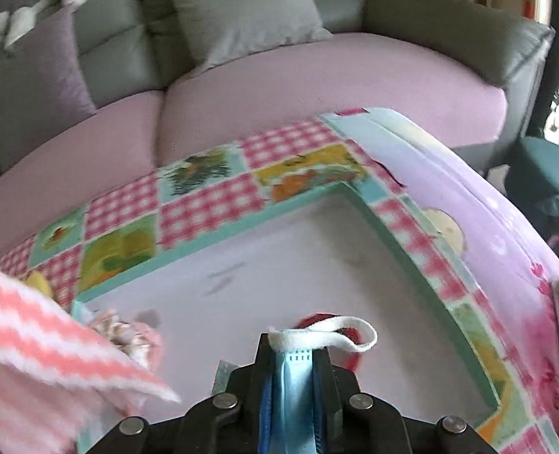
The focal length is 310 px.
Is the distance from the camera to pixel (x=370, y=318) smaller than the distance from the camera to pixel (x=409, y=174)?
Yep.
Quick one: how much further out is pixel (x=301, y=119) than pixel (x=300, y=423) (millimeters)?
388 mm.
Please identify which of pixel (x=328, y=260) and pixel (x=543, y=168) is nearest the camera.
Pixel (x=328, y=260).
